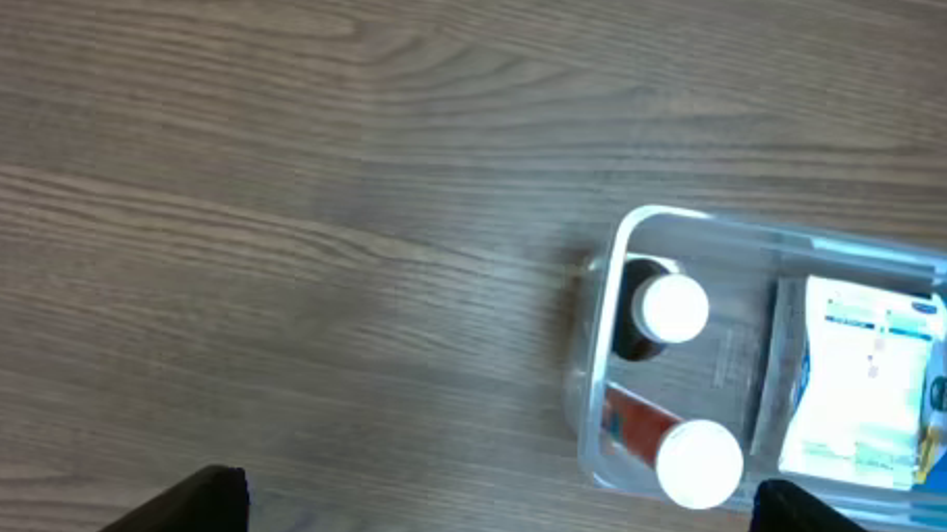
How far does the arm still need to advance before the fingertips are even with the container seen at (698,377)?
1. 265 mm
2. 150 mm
1. 265 mm
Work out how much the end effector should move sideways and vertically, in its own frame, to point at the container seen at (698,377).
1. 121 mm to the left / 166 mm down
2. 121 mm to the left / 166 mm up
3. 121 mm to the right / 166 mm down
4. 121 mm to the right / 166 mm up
3. 121 mm to the right / 166 mm down
